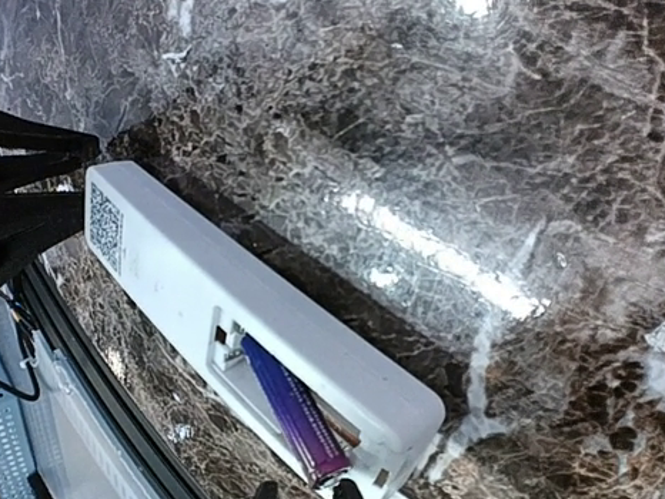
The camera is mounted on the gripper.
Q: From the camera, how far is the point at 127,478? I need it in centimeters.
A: Maybe 26.9 centimeters.
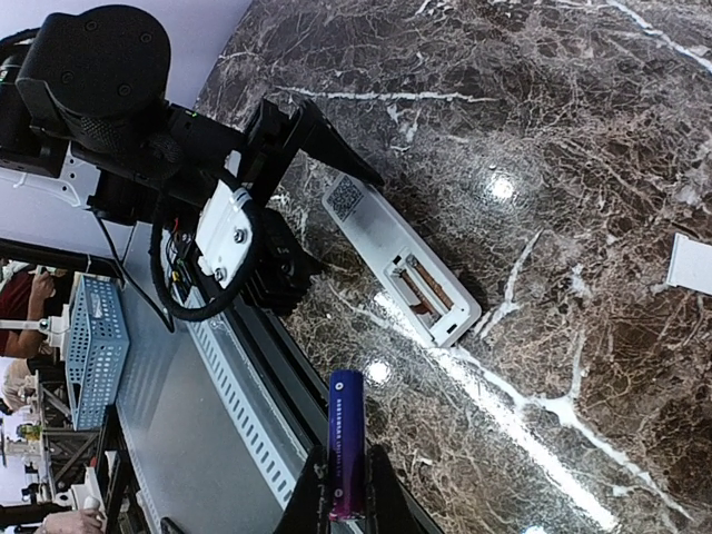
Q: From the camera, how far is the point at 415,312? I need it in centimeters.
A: Maybe 22.4 centimeters.
